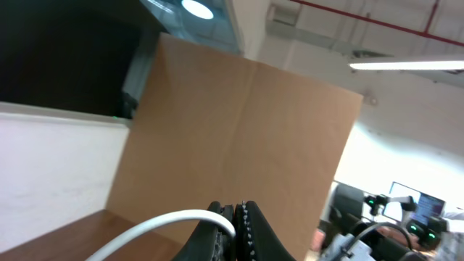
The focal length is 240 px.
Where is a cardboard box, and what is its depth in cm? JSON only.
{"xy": [241, 130], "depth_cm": 90.8}
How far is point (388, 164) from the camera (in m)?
3.409
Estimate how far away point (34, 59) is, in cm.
60.0
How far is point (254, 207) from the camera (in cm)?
8.6
